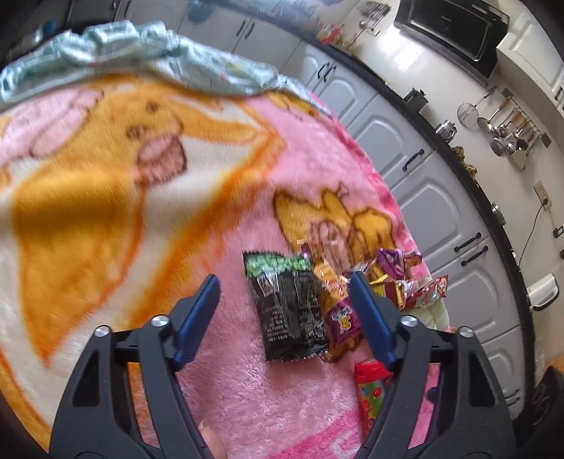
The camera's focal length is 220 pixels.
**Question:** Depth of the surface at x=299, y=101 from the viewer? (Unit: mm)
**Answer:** ~426 millimeters

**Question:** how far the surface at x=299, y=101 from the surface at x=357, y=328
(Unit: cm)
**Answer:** ~45.1 centimeters

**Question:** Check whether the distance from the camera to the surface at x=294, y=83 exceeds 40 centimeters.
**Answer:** Yes

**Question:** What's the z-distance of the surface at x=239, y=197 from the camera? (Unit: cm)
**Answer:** ~17.8 centimeters

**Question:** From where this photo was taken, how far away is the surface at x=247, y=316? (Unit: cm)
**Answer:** ~13.0 centimeters

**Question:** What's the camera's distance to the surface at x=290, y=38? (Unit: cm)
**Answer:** ~110.6 centimeters

